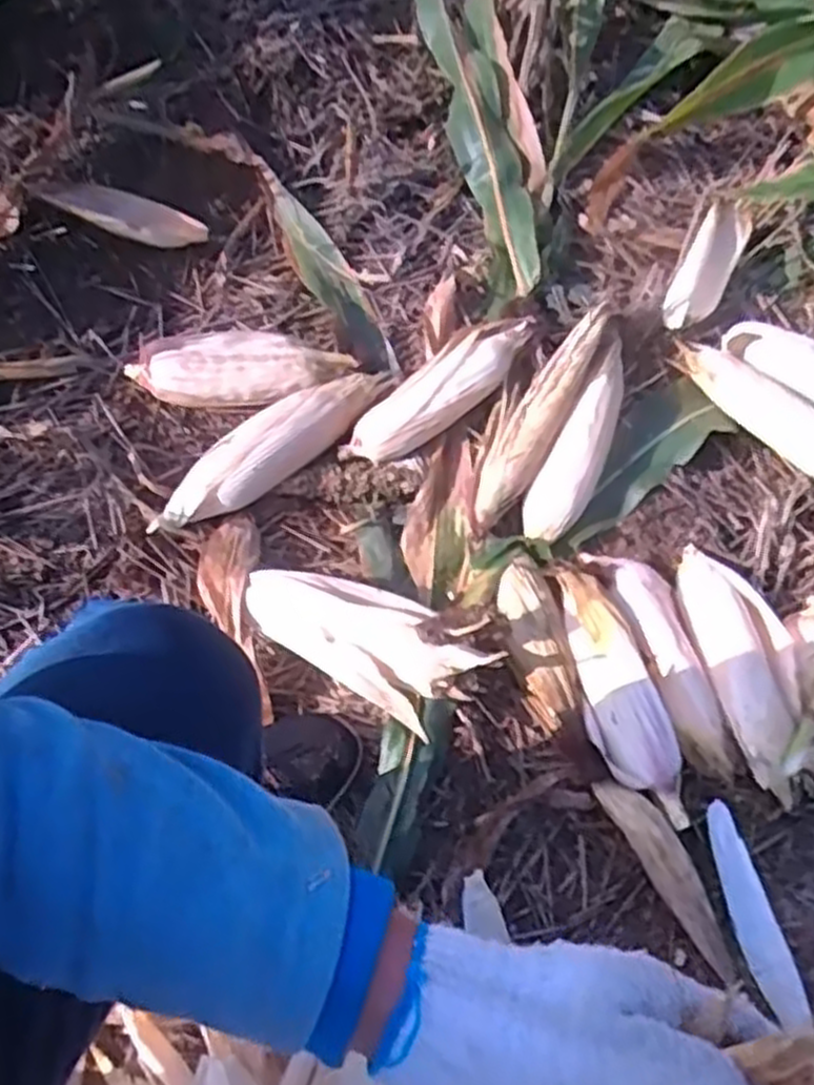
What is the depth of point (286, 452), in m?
0.891
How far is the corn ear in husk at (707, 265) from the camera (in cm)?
98.8
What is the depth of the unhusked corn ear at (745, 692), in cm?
81.5
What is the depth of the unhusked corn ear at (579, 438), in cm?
89.0
